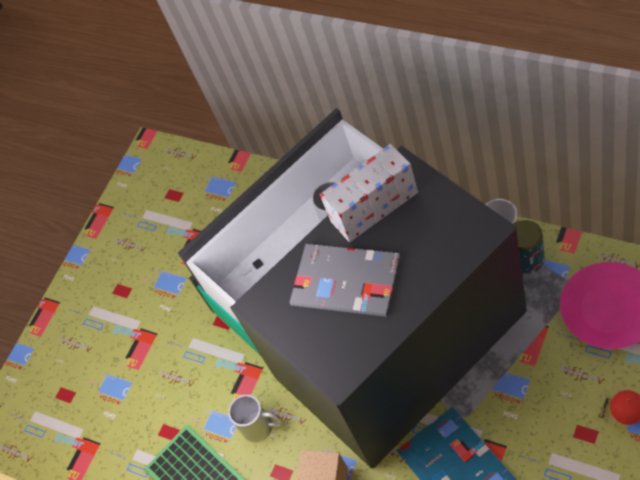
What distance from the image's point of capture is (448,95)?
8.416 ft

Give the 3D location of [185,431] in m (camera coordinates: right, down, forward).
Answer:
(-0.287, 0.409, 2.284)

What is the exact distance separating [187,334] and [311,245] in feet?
1.683

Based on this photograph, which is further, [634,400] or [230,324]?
[230,324]

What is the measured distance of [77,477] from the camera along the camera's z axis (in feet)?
7.561

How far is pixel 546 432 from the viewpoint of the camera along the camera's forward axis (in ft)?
6.979

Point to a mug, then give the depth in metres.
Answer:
(252,418), 2.280 metres

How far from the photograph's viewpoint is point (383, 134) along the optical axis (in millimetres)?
2839

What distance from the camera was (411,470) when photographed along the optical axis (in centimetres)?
214.9

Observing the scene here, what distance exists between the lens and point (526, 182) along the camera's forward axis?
2760 millimetres

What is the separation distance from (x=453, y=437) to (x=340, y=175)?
610mm

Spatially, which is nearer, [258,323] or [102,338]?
[258,323]

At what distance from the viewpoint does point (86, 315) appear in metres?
2.513

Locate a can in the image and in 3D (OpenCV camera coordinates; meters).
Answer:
(530,245), at (0.437, 0.011, 2.222)

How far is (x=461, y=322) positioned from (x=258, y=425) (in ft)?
1.566

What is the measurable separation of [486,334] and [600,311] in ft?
0.830

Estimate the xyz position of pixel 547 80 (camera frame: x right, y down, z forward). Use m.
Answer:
(0.502, -0.352, 2.364)

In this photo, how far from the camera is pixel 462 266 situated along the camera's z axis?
1.967 meters

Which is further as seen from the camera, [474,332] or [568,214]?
[568,214]
